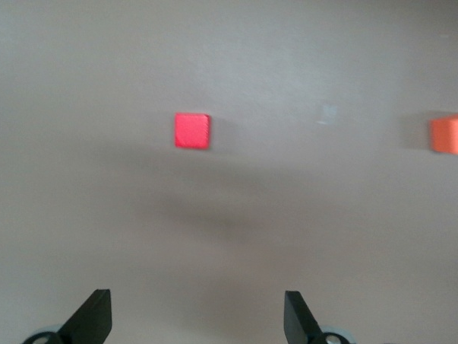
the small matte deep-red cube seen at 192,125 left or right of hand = Left
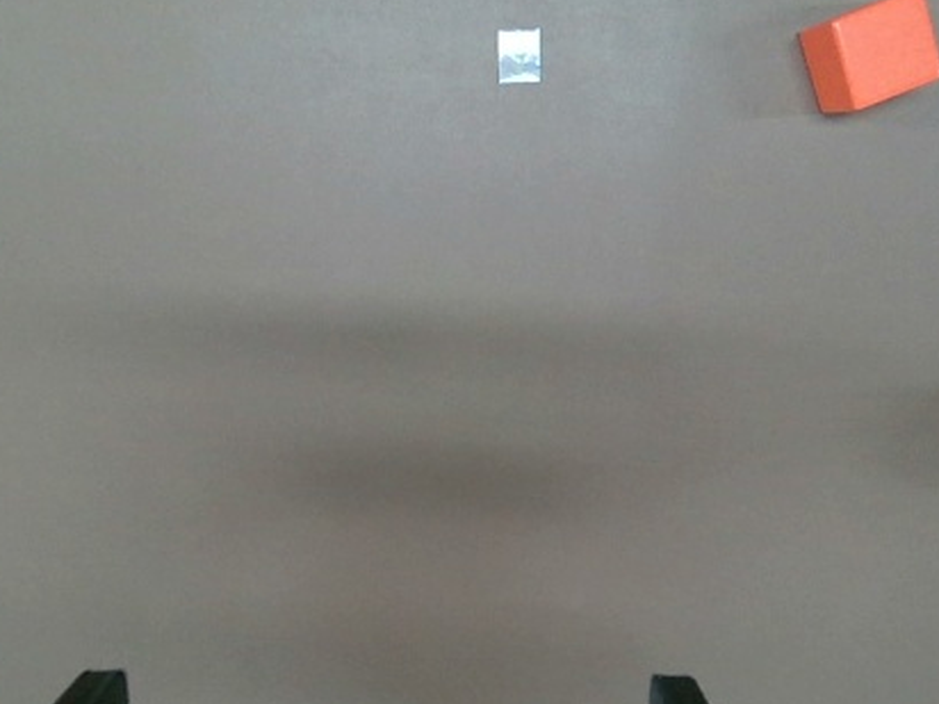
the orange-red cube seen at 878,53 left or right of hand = Right
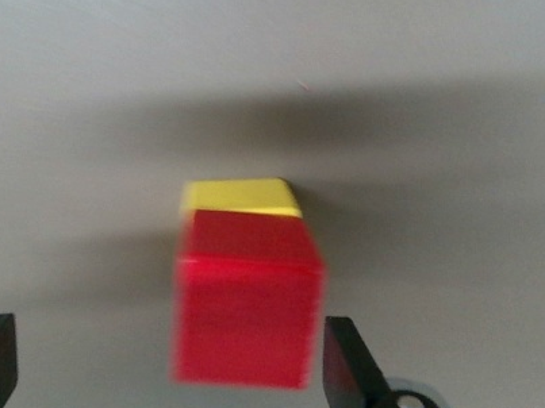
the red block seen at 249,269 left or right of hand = Right
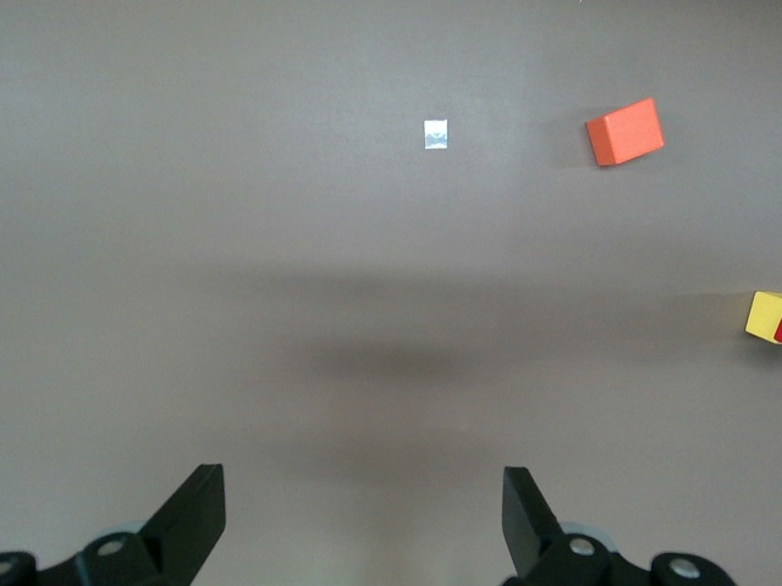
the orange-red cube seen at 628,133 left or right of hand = Right
